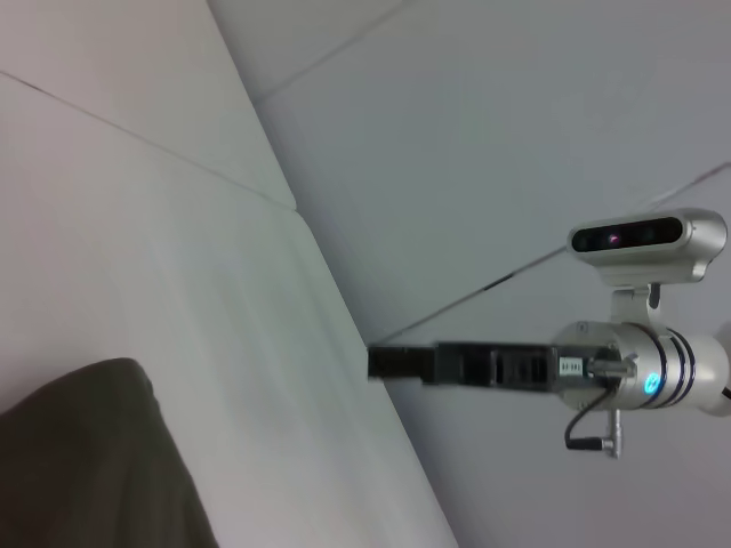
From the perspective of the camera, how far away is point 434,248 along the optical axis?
34.72 inches

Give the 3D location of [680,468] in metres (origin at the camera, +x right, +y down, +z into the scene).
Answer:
(0.356, 0.210, 0.776)

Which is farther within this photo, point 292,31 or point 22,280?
point 292,31

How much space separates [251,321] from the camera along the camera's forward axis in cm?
60.5

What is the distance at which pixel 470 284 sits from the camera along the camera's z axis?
86.4cm

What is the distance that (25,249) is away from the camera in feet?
1.26

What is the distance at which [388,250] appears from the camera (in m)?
0.90

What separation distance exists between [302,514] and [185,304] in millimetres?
177

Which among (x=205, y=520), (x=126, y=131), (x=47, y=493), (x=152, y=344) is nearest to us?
(x=47, y=493)

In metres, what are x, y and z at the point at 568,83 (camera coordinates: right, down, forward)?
(0.252, -0.234, 0.840)

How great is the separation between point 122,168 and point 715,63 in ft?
2.14

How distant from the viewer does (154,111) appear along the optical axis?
2.113 feet

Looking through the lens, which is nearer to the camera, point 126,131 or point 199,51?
point 126,131

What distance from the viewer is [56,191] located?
440mm

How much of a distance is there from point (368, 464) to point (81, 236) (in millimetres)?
370

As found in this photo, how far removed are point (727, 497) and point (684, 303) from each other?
0.21m

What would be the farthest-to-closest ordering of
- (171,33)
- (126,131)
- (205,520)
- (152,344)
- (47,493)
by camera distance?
1. (171,33)
2. (126,131)
3. (152,344)
4. (205,520)
5. (47,493)

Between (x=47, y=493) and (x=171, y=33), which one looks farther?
(x=171, y=33)

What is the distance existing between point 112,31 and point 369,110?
0.37m

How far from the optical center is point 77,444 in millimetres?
282

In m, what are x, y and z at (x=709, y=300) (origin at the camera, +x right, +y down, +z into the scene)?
(0.389, 0.025, 0.776)

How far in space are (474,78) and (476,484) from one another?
50.4 centimetres

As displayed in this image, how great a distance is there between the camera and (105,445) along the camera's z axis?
0.946 ft
